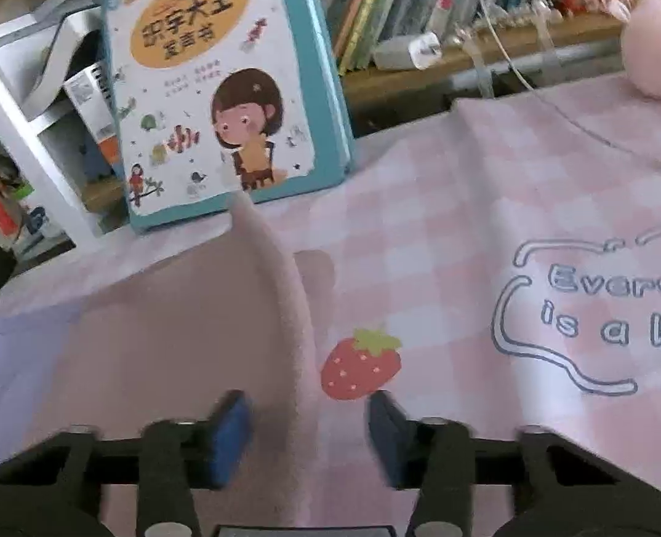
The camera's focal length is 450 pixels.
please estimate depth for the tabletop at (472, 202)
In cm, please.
26.1 centimetres.

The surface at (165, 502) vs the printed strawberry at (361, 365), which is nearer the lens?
The surface at (165, 502).

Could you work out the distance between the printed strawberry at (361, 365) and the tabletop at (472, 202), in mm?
123 millimetres.

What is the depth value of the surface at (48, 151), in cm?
48.8 centimetres.

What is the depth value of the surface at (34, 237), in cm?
65.1 centimetres.

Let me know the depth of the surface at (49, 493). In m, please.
0.056 metres.

